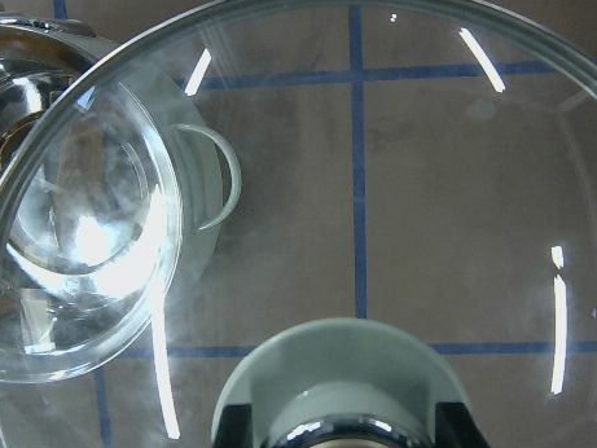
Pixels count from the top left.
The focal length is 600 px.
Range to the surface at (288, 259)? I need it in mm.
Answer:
Approximately 505 mm
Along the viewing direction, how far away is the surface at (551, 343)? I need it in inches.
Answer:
Approximately 20.0 in
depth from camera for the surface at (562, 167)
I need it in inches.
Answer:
Approximately 18.5 in
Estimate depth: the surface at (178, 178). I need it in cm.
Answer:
Approximately 39.2 cm
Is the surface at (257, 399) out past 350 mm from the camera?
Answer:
No
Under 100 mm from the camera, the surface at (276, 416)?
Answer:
No
